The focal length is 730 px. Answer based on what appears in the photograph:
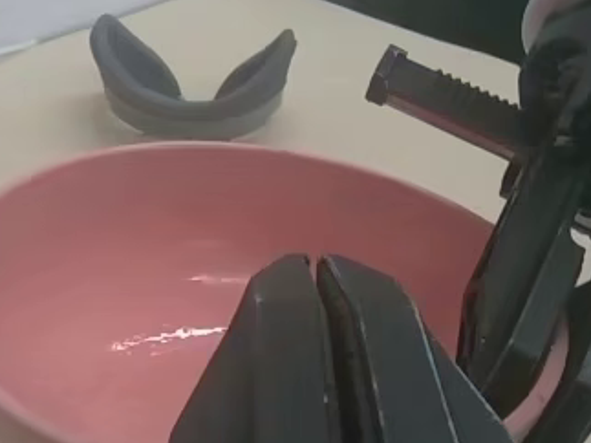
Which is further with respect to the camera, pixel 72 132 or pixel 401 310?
pixel 72 132

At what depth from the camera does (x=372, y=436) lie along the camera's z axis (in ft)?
0.20

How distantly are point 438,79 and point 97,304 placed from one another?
103 mm

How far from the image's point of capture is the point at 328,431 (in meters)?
0.06

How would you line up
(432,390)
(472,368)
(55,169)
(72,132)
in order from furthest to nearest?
(72,132)
(55,169)
(472,368)
(432,390)

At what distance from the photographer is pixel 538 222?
13.9cm

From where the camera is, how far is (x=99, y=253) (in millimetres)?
190

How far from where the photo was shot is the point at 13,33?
697mm

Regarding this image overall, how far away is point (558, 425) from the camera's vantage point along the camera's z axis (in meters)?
0.12

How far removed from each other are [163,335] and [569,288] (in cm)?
10.6

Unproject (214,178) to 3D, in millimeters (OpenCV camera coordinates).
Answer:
(-23, -12, 205)

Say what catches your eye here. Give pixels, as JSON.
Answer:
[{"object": "grey curved band", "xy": [193, 118]}]

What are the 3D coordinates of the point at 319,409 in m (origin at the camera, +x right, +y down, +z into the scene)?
(0.002, 0.017, 0.064)

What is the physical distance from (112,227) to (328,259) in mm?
119

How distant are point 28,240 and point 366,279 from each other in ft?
0.38

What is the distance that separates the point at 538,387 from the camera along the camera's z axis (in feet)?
0.40

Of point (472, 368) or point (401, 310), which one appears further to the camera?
point (472, 368)

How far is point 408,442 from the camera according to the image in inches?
2.40
